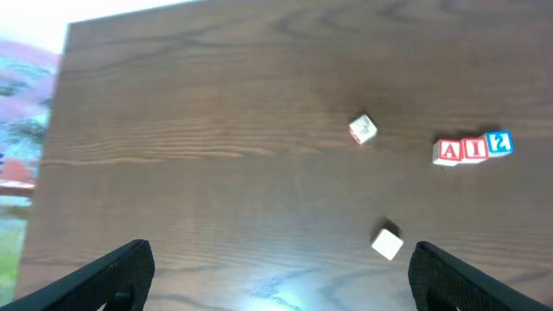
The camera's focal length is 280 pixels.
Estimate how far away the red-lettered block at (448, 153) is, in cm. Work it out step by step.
Physical span ~ 3.6 cm
Edge pixels: (448, 140), (448, 165)
Span in the image = 165 - 140 = 25 px
Depth = focal length * physical span / span in the image = 280 * 3.6 / 25 = 40.3 cm
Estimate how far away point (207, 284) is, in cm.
45.7
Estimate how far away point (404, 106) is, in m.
0.452
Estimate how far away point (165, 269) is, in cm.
47.7
